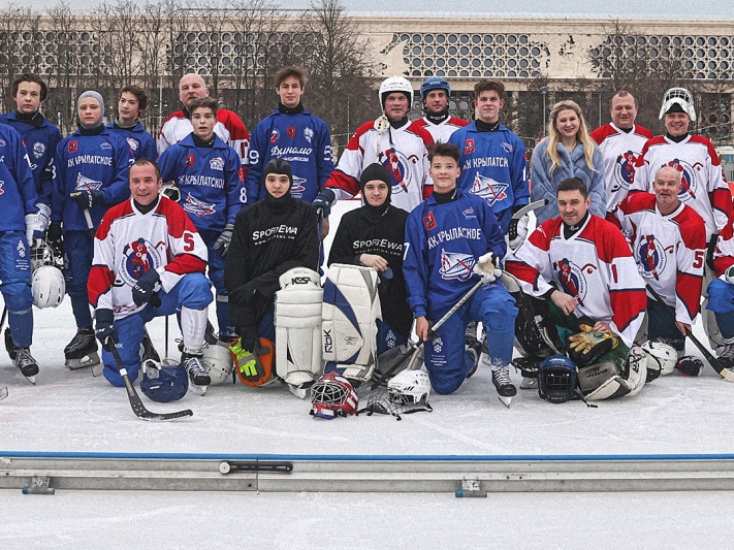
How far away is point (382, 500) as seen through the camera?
376 centimetres

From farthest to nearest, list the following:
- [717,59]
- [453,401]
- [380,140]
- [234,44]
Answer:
[717,59] > [234,44] > [380,140] > [453,401]

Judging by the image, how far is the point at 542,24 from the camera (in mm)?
75392

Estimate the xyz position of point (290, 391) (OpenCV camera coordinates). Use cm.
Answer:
(-46, 71, 585)

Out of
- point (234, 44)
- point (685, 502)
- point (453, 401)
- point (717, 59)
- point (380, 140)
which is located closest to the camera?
point (685, 502)

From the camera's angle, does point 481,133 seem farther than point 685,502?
Yes

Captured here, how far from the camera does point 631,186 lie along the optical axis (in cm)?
673

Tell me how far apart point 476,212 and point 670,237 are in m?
1.44

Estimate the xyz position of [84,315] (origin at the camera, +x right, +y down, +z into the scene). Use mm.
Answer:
(-1986, 278, 6779)

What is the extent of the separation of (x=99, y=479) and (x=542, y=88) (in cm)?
5312

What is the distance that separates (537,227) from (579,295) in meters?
0.55

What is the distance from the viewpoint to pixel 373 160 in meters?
6.62

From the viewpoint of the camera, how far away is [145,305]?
18.5 ft

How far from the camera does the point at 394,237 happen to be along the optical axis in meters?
5.87

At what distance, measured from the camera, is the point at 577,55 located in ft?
246

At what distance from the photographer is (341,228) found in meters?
5.88

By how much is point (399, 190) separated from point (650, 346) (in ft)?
6.62

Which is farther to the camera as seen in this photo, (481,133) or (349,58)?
(349,58)

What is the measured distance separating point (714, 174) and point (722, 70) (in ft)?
217

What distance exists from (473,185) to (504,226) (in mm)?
354

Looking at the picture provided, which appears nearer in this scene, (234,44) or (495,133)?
(495,133)

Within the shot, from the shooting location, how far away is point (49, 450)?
4344mm

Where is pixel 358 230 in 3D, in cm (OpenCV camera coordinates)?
(-5, -28, 591)
